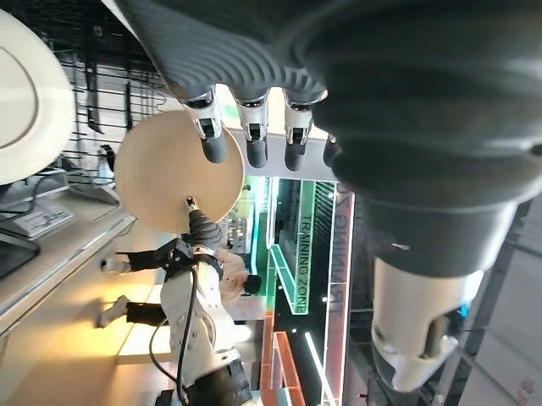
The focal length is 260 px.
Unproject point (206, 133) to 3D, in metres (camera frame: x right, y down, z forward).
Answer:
(-0.043, -0.052, 0.161)

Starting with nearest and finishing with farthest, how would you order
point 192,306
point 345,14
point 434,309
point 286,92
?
point 345,14, point 434,309, point 286,92, point 192,306

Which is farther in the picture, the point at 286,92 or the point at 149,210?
the point at 149,210

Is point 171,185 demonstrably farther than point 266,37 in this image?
Yes

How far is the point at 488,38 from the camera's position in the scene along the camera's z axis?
4.0 centimetres

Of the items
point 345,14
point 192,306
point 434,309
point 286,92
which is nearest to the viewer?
point 345,14

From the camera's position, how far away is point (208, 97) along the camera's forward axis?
0.11 m

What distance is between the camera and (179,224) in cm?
48.7

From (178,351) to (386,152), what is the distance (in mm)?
382

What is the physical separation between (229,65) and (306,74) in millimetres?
24

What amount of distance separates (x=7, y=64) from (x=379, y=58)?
427 millimetres

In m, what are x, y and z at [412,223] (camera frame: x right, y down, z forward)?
(0.035, 0.001, 0.068)

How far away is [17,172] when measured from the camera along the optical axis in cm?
33.8

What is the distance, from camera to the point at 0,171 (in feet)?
1.06

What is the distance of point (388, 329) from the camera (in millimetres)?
94

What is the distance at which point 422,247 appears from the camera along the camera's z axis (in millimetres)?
70

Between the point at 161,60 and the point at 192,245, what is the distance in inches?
14.94

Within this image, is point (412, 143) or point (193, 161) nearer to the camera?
point (412, 143)

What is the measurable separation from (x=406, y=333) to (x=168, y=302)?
14.43 inches

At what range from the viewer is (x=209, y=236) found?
1.458 ft

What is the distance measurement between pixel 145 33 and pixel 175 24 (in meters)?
0.01

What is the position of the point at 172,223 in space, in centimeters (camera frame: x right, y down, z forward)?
(-19.0, 0.9, 48.3)

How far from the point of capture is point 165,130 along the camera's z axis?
1.483 feet
